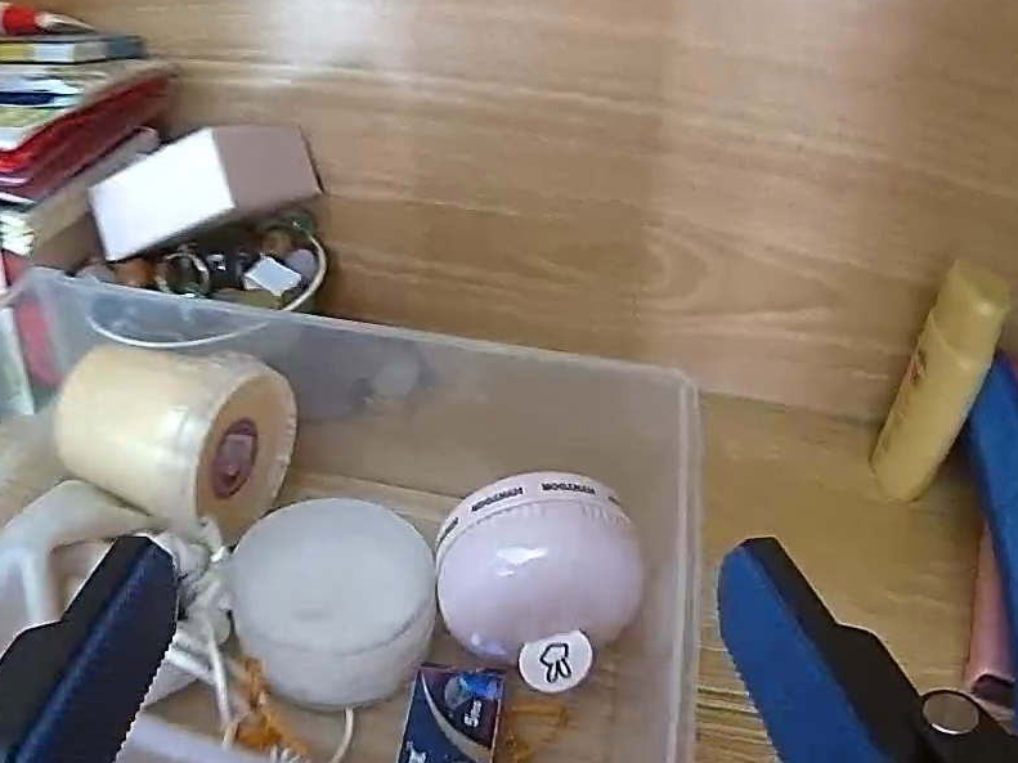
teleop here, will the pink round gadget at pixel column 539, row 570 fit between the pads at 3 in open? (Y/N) Y
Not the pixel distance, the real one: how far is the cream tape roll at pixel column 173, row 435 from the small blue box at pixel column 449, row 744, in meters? Approximately 0.124 m
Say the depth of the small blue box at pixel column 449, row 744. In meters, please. Approximately 0.208 m
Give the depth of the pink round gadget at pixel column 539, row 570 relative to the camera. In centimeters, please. Approximately 21.0 cm
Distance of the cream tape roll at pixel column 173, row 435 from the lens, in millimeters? Approximately 235 mm
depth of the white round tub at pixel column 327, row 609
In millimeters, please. Approximately 222 mm
